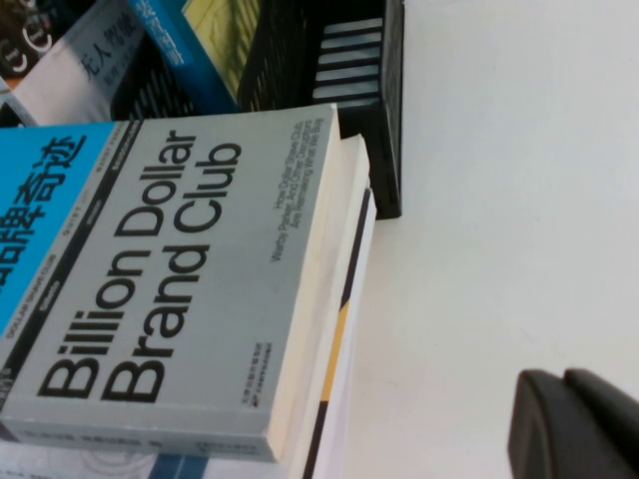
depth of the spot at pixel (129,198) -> Depth: 29.8cm.
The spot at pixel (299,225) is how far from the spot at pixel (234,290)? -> 4.1cm or so.
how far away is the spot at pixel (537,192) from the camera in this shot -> Roughly 39.5cm.
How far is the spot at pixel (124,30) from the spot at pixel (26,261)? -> 28.0cm
